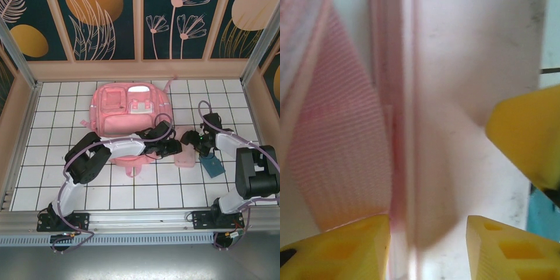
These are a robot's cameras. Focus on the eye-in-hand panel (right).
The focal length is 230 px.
To grab the pink webbing strap at (339, 158), do I steer left or right? The answer is left.
